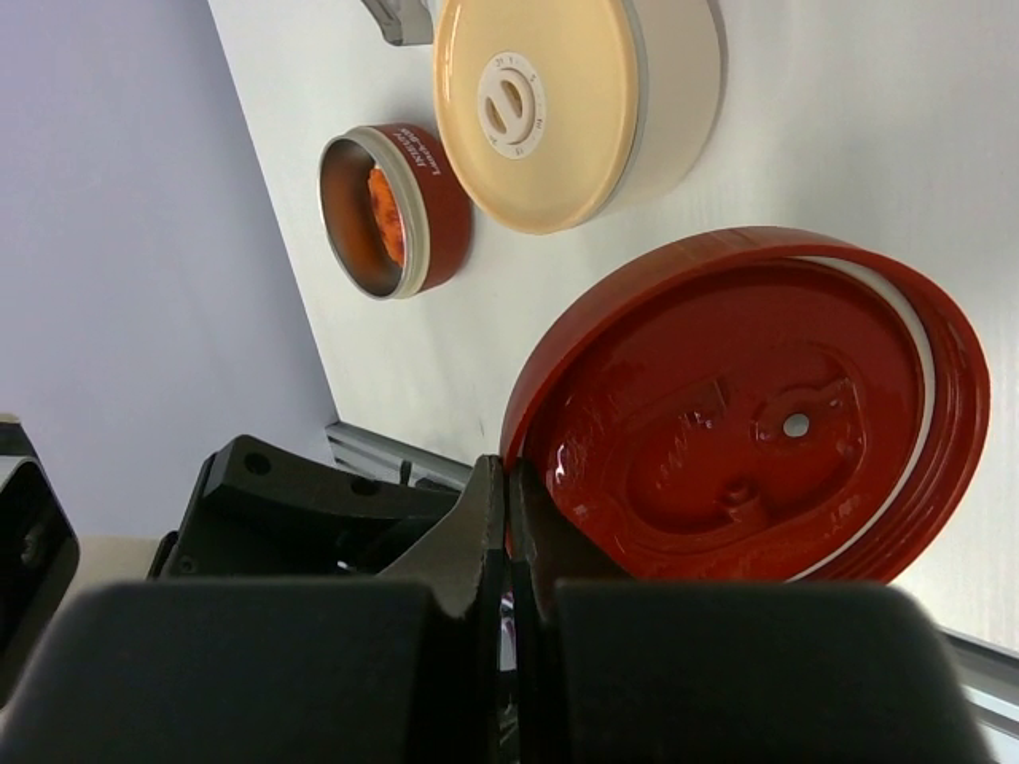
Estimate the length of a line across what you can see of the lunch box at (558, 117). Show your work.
Actual size: about 12.7 cm
Edge pixels: (437, 117), (717, 117)
Size in pixels = 717 - 437 = 280 px
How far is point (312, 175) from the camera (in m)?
0.556
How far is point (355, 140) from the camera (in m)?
0.391
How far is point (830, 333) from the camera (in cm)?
14.1
